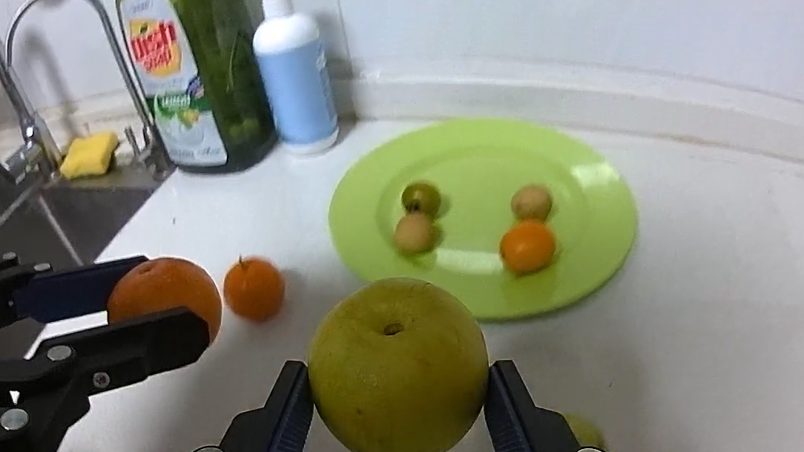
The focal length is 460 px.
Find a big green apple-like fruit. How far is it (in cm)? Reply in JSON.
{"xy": [397, 370], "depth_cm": 9.9}
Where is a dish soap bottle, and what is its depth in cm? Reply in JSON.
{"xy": [196, 64], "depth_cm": 34.4}
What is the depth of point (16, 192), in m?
0.543
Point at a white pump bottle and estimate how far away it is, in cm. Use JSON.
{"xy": [294, 79], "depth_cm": 37.2}
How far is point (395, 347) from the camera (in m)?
0.101
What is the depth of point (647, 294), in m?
0.263
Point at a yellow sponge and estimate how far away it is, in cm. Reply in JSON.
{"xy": [88, 155], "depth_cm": 51.5}
